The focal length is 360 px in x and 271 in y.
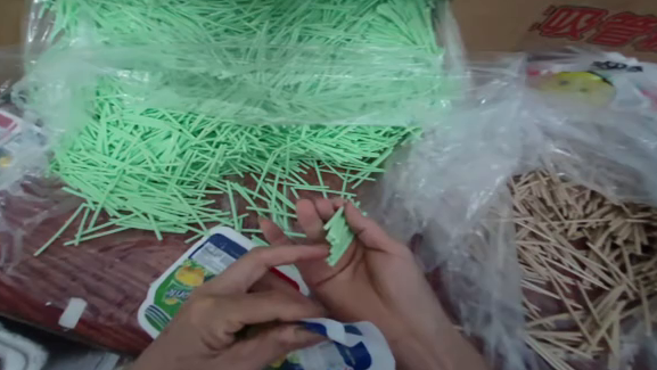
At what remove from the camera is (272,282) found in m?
0.288

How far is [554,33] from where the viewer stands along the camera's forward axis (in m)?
0.565

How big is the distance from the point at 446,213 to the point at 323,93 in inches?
8.47

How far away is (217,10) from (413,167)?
0.340 meters

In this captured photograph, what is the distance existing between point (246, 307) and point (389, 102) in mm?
311

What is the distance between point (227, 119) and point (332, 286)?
24.0 centimetres

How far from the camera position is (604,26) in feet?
1.760

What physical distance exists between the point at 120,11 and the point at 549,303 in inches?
25.63

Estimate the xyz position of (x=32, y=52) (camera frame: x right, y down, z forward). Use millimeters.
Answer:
(-357, -205, 349)

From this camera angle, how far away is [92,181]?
402mm

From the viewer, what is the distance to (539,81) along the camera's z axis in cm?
55.8

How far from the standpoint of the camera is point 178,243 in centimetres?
41.5

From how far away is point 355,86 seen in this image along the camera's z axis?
400mm

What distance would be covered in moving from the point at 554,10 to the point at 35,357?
904mm

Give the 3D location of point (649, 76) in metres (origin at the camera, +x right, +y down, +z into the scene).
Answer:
(0.451, -0.209, 0.540)

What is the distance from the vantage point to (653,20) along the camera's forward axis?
0.521 m

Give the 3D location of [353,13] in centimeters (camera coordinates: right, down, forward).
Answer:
(3.7, -29.0, 41.3)

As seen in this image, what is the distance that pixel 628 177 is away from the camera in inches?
19.45
